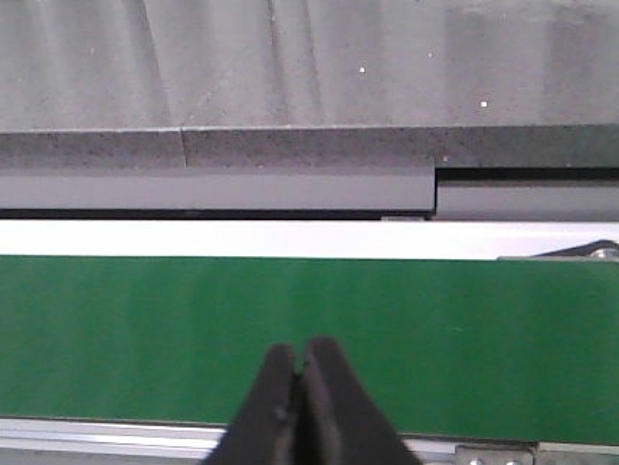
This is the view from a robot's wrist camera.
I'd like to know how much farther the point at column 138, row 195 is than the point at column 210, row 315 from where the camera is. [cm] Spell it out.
Twenty-five centimetres
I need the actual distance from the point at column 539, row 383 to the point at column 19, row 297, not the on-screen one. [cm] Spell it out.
Thirty-one centimetres
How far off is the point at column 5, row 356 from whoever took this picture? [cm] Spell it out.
Forty centimetres
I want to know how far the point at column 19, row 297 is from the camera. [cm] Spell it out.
Forty-five centimetres
